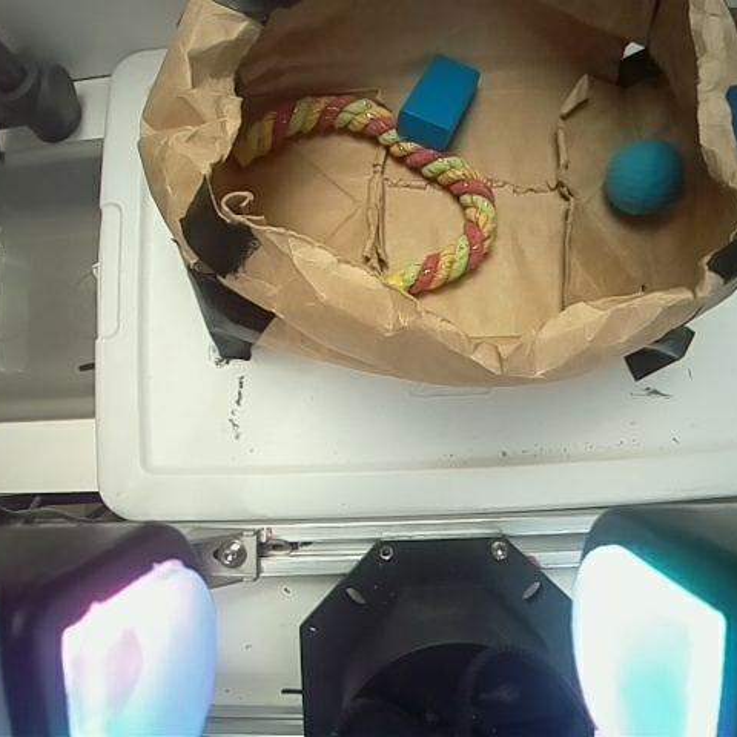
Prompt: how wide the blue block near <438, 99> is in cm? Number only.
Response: 3.1

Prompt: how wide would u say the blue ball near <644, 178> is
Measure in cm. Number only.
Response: 4.0

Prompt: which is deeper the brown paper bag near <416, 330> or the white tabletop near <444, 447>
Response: white tabletop

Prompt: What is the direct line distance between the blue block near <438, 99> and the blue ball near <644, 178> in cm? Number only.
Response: 11.8

